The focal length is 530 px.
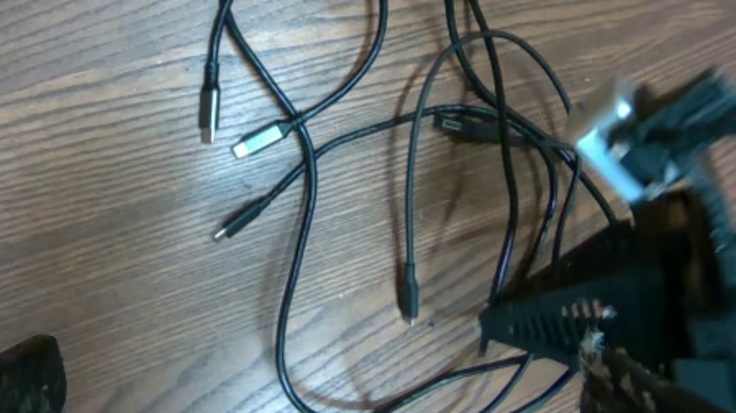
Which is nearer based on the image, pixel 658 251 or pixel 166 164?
pixel 658 251

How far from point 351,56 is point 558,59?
145mm

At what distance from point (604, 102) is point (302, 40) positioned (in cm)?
16.7

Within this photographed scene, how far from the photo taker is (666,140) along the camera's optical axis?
0.619 ft

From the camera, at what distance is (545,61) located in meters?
0.349

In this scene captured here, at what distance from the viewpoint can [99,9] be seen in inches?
10.31

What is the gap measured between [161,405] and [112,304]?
6.4 cm

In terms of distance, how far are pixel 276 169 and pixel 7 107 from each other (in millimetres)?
140

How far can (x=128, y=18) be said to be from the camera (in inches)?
10.52

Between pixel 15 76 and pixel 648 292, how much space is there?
304mm

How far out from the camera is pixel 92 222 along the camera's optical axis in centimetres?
27.0

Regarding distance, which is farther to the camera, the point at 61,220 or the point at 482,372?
the point at 482,372

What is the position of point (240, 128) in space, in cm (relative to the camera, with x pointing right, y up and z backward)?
(-7.2, 4.3, -29.2)

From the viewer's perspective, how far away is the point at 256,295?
0.304m

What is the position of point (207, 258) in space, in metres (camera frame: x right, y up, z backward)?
(-0.089, -0.029, -0.292)

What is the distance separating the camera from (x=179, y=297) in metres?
0.289

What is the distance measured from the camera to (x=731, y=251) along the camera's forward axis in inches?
8.07

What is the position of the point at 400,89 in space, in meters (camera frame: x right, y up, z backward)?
(0.019, 0.071, -0.323)

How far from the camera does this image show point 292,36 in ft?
0.976

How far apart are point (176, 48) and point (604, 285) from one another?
0.237 metres

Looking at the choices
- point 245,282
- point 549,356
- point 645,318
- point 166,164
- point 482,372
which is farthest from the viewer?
point 482,372

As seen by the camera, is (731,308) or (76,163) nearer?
(731,308)

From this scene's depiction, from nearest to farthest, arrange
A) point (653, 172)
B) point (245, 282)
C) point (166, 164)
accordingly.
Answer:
1. point (653, 172)
2. point (166, 164)
3. point (245, 282)
